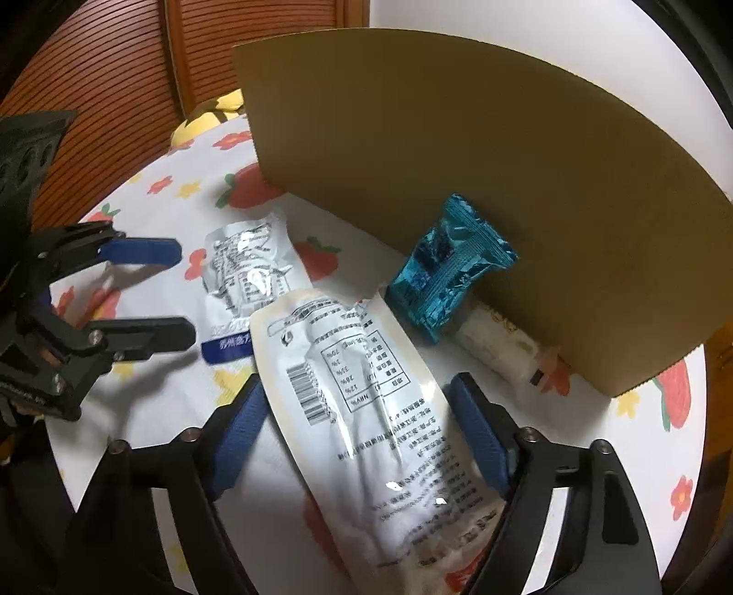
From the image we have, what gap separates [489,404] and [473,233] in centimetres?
6.5

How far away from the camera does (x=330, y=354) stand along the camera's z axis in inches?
4.24

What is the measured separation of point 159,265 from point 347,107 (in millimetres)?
162

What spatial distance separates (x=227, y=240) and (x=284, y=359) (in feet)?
0.28

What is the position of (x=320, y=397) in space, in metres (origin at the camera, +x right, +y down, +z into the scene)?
(-0.015, 0.036, 0.102)

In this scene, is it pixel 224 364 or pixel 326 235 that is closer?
pixel 224 364

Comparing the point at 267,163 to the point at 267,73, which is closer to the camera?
the point at 267,73

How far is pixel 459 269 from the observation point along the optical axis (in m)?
0.10

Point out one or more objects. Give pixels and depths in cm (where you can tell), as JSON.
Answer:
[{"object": "long white snack pouch", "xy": [366, 412], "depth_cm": 9.8}, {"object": "flowered desk", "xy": [642, 457]}]

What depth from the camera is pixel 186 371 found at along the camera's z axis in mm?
123

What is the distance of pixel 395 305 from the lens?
0.14 m

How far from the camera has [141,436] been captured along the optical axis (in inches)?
3.94

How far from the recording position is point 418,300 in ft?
0.39

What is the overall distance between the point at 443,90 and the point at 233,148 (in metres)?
0.28

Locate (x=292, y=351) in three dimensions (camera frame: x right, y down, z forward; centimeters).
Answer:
(-2.7, 2.0, 11.2)

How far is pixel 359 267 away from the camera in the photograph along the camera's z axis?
0.522 feet

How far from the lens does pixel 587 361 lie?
4.22 inches
